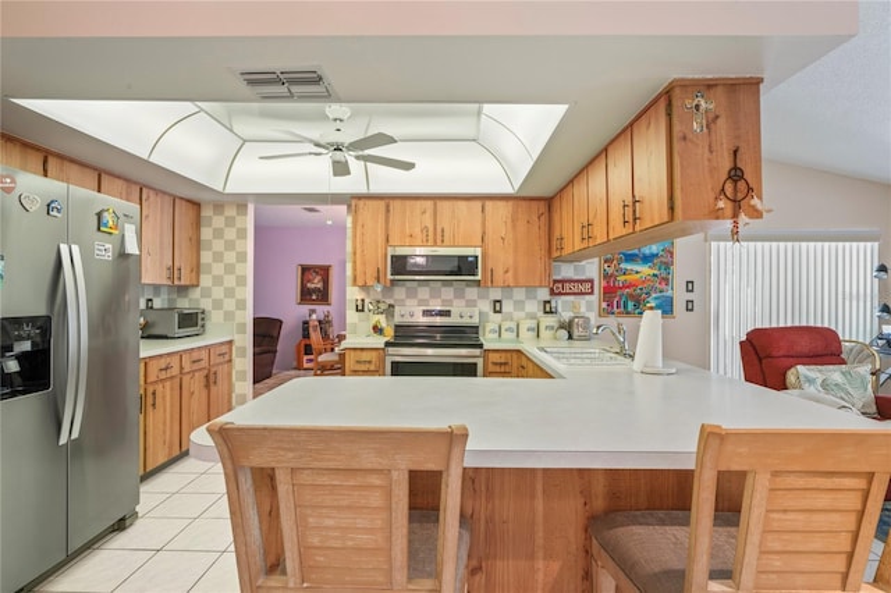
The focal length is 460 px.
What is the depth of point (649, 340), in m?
2.254
